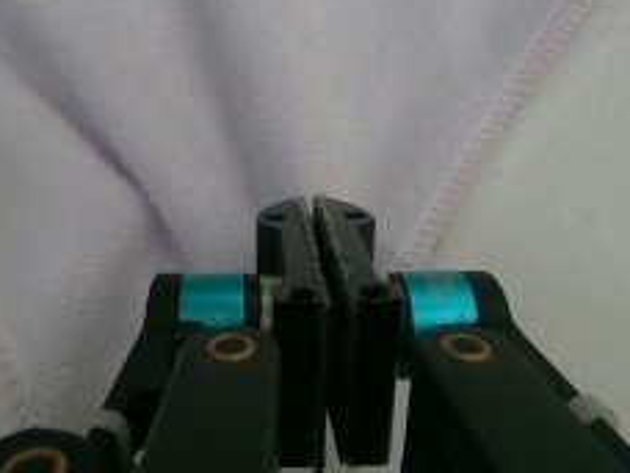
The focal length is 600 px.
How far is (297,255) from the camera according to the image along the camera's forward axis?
0.299 ft

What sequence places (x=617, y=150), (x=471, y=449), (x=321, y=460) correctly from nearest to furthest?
(x=471, y=449)
(x=321, y=460)
(x=617, y=150)

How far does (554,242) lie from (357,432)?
71mm

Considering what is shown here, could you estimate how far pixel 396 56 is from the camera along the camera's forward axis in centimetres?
15.3

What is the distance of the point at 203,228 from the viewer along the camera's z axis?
130 mm

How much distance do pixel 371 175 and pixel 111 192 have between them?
6.4 cm

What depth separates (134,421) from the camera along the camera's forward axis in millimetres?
72

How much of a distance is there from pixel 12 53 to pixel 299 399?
142mm

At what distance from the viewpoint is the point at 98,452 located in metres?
0.059

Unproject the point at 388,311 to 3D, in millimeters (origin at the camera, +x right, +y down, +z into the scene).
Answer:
(9, 10, 79)

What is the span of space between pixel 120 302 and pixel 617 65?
12.9 cm

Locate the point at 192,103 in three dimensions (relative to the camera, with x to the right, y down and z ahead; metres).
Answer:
(-0.033, -0.036, 0.158)

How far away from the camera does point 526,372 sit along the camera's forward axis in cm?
7.2

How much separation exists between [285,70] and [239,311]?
0.271 feet

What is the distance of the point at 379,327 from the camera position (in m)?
0.080

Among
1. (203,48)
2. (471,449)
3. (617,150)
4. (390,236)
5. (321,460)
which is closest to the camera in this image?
(471,449)

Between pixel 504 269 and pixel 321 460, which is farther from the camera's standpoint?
pixel 504 269

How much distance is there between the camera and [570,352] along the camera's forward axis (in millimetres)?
123

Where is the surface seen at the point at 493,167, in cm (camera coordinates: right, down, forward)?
(3.9, -1.6, 14.0)

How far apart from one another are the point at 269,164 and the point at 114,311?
4.7cm

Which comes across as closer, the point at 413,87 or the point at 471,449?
the point at 471,449

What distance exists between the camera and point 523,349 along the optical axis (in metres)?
0.083
